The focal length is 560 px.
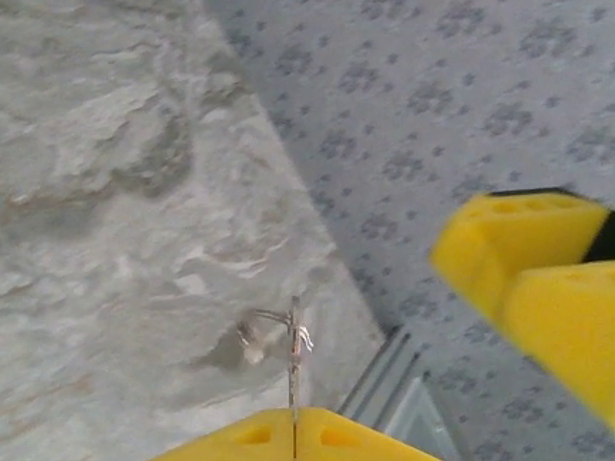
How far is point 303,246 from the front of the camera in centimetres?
63.4

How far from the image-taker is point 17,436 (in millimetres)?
344

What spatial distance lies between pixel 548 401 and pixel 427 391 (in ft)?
0.48

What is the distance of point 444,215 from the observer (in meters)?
0.67

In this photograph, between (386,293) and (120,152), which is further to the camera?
(386,293)

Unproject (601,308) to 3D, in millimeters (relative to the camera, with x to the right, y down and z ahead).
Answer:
(67, 18, 129)

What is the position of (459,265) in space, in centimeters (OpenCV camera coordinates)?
(4.6, 1.1, 17.0)

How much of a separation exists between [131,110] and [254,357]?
25.4cm

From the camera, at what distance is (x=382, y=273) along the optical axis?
737 millimetres

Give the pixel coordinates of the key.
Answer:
[293,380]

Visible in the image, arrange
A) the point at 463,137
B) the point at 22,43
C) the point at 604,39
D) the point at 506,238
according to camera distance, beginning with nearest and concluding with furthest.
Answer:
1. the point at 506,238
2. the point at 22,43
3. the point at 604,39
4. the point at 463,137

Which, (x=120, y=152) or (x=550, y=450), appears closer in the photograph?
(x=120, y=152)

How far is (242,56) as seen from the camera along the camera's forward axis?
711 millimetres

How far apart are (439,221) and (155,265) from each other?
0.35 meters

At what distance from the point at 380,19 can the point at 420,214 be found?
0.23 metres

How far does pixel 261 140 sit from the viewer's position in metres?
0.64

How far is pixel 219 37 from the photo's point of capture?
636mm

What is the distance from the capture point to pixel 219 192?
557mm
